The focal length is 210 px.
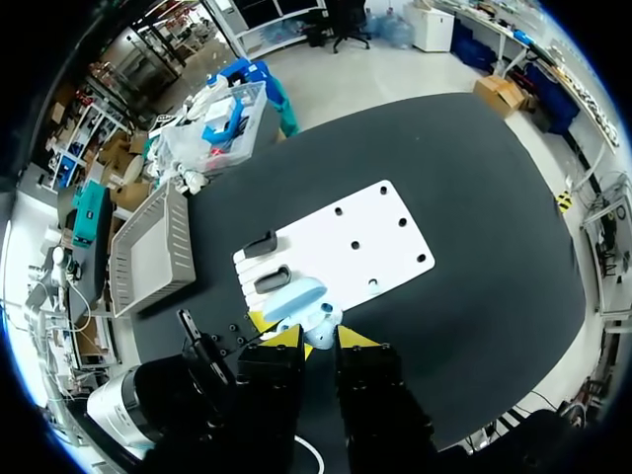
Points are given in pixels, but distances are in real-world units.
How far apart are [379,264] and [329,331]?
0.597ft

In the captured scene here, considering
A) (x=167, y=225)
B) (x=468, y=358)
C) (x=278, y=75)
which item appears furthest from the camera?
(x=278, y=75)

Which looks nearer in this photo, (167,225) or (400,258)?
(400,258)

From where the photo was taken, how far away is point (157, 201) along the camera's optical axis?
393 millimetres

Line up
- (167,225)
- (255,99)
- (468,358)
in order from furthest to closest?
(255,99)
(167,225)
(468,358)

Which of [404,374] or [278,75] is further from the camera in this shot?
[278,75]

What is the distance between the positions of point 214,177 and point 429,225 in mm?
668

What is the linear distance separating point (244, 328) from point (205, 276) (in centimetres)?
27.9

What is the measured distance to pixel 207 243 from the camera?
38.4 cm

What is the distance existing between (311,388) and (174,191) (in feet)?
1.602

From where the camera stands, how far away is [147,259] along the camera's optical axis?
17.10 inches

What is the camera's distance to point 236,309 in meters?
0.338

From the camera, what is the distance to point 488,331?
237 millimetres

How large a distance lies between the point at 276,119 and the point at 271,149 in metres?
0.423

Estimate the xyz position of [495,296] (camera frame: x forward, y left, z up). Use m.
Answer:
(0.246, -0.287, -0.080)

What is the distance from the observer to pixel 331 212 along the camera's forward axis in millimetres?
327

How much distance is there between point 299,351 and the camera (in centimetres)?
10.0

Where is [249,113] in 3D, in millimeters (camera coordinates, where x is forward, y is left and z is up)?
(576, 244, 463)

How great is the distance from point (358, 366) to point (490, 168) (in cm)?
43.0

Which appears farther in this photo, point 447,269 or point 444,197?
point 444,197

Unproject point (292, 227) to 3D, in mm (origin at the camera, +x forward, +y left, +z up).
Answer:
(337, 45, 33)

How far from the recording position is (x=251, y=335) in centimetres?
14.5

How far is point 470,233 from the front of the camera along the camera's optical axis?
277mm
